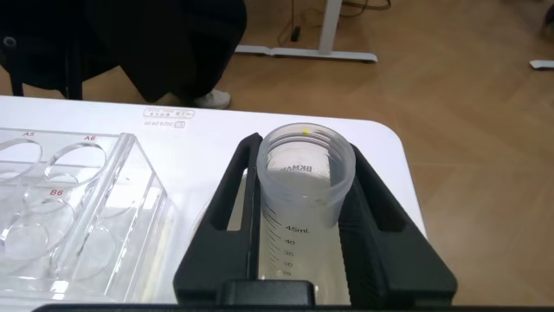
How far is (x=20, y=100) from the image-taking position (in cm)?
27.7

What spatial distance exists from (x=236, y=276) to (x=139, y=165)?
0.12m

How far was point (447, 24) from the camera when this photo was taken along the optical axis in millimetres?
1784

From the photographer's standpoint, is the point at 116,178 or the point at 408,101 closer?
the point at 116,178

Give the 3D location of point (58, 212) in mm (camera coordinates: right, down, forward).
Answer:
(-106, 26, 137)

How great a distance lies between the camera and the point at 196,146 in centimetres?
24.9

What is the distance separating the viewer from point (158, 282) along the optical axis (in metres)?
0.18

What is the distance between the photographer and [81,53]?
2.222ft

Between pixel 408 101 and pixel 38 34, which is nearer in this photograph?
pixel 38 34

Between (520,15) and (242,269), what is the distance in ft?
8.68

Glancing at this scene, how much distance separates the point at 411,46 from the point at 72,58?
1.65 meters

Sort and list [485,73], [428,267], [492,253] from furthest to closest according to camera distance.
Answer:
[485,73], [492,253], [428,267]

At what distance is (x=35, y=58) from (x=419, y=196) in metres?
1.21

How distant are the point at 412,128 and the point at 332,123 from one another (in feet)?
3.66

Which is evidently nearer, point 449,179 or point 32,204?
point 32,204

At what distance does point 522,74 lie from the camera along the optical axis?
1486mm

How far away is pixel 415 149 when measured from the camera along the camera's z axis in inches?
45.84

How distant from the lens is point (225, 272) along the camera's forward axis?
2.87 inches

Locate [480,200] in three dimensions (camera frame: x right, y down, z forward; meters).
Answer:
(0.759, 0.153, 1.026)

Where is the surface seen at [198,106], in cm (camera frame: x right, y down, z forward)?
(-33.0, -22.9, 121.5)

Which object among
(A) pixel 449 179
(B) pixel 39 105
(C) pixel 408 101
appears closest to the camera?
(B) pixel 39 105

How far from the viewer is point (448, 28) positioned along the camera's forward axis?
5.761 ft

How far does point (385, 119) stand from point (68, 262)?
1305 mm
